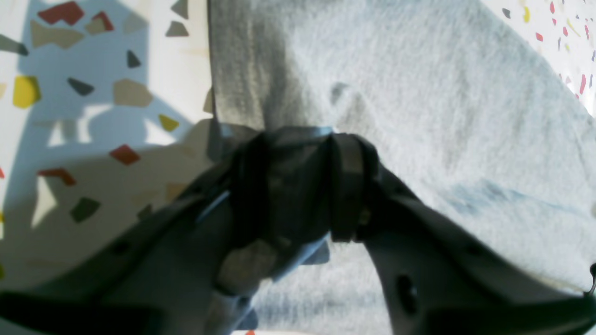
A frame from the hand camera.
point (71,173) depth value	97 millimetres
point (22,168) depth value	91 millimetres
point (147,208) depth value	106 millimetres
point (128,119) depth value	102 millimetres
